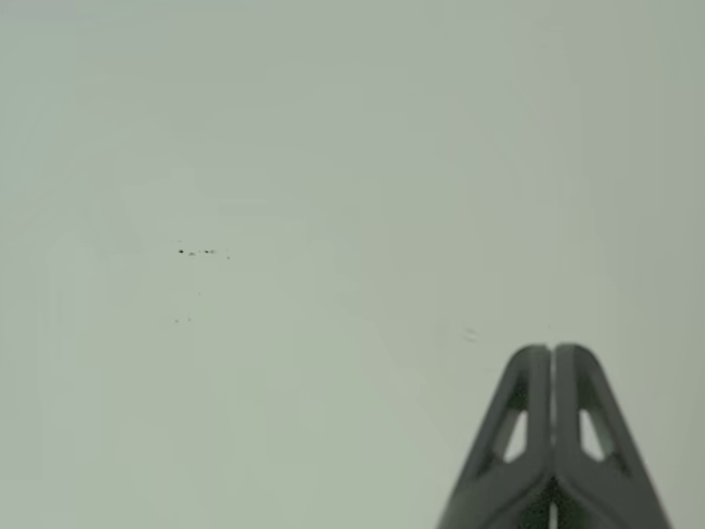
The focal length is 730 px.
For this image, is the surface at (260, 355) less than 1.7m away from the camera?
Yes
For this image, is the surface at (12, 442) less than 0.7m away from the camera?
No
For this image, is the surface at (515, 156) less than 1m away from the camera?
Yes
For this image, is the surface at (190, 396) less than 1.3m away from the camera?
Yes
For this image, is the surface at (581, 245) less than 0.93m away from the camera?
Yes
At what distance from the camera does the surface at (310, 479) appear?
88.3cm
